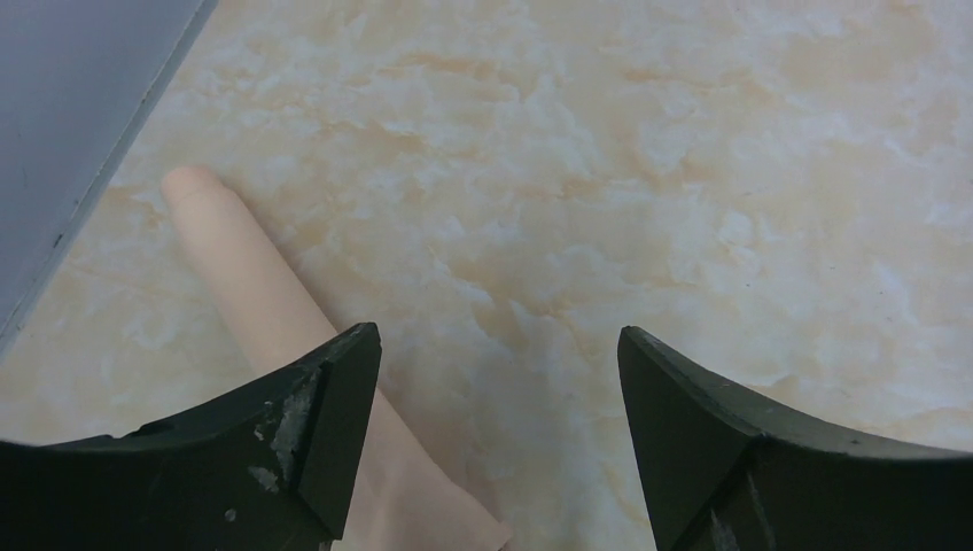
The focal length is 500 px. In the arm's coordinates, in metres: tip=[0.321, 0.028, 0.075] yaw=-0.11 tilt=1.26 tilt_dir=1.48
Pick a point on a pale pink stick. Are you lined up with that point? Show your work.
Pale pink stick: pixel (413, 513)
Where the gripper would land if it went straight down: (502, 376)
Error right in the picture ≈ -0.030 m
Error up in the picture ≈ -0.051 m
Picture right, in the arm's axes = (cos(yaw), sin(yaw)) = (cos(-0.11), sin(-0.11)) = (0.994, -0.110)
Picture up, in the arm's axes = (-sin(yaw), cos(yaw)) = (0.110, 0.994)
Move = error right * picture right + error up * picture up = -0.030 * (0.994, -0.110) + (-0.051) * (0.110, 0.994) = (-0.035, -0.047) m
New position = tip + move = (0.321, 0.028) + (-0.035, -0.047) = (0.286, -0.019) m
Length of the move = sqrt((-0.035)^2 + (-0.047)^2) = 0.059 m
Lined up (within 0.02 m)? 0.059 >= 0.02, so no
